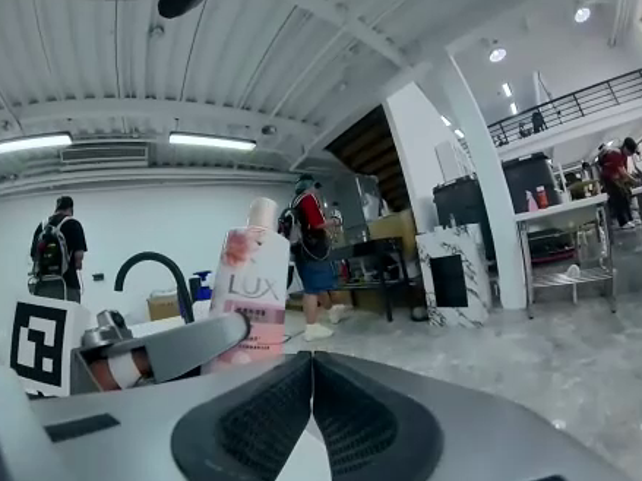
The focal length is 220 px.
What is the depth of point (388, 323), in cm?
206.3
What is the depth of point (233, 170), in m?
3.640
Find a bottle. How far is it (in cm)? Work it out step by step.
Location: (252, 272)
Edge pixels: (214, 283), (285, 291)
Size in the image = sqrt((285 - 214)^2 + (291 - 283)^2) = 71 px
Actual size: about 6.2 cm
Depth = focal length * actual size / size in the image = 220 * 6.2 / 71 = 19.2 cm
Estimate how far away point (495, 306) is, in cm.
165.9
